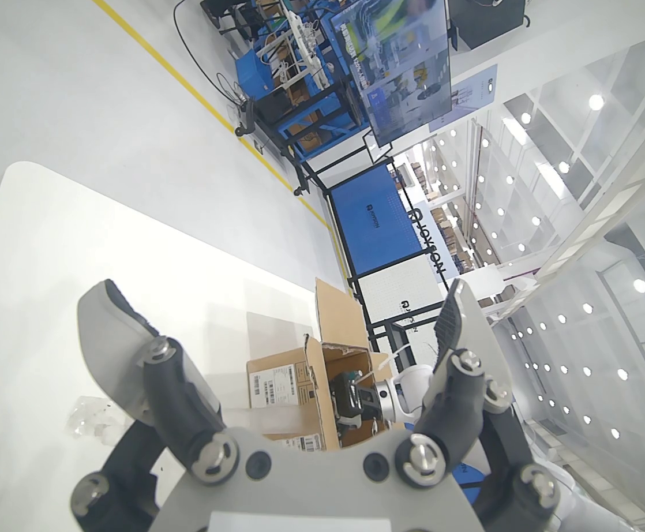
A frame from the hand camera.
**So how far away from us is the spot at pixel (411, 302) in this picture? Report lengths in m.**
Around 3.37 m.

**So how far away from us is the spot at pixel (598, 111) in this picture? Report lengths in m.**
Around 3.46 m.

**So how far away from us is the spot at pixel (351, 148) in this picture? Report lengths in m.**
Around 3.68 m.

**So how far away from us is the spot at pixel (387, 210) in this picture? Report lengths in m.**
Around 3.85 m.

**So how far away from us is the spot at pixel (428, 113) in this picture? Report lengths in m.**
Around 2.87 m.

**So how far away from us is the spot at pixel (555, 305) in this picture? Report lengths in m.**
Around 5.61 m.

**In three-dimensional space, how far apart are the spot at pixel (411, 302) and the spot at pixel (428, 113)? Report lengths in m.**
Around 2.09 m.

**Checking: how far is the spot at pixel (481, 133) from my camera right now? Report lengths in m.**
Around 5.07 m.

